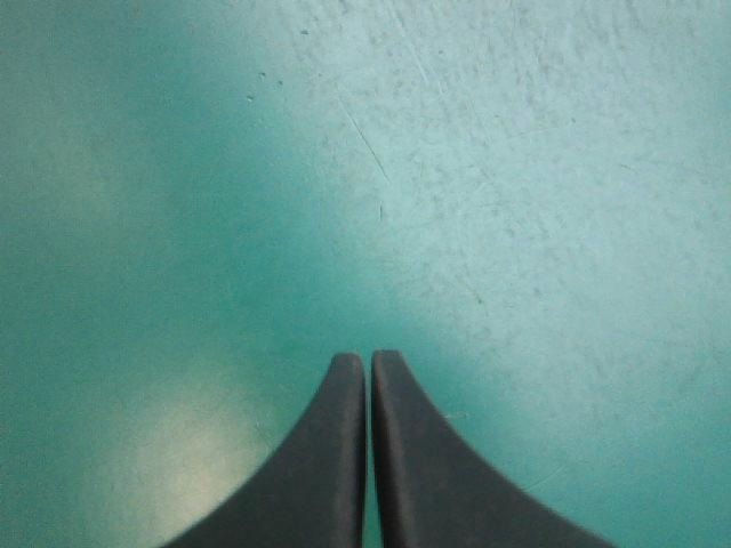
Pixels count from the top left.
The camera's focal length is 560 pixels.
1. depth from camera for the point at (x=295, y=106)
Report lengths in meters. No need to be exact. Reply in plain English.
Measured from the camera, the point at (x=295, y=106) is 0.28 m away.
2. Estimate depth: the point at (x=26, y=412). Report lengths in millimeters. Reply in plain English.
In camera coordinates, the point at (x=26, y=412) has a depth of 273 mm.
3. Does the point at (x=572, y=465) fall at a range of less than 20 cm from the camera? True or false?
False
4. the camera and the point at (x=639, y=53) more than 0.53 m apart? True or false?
False
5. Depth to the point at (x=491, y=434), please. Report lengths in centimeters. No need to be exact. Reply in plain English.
Measured from the camera, the point at (x=491, y=434) is 25 cm away.
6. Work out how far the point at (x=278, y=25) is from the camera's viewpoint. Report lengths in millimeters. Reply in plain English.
Looking through the camera, the point at (x=278, y=25) is about 286 mm away.
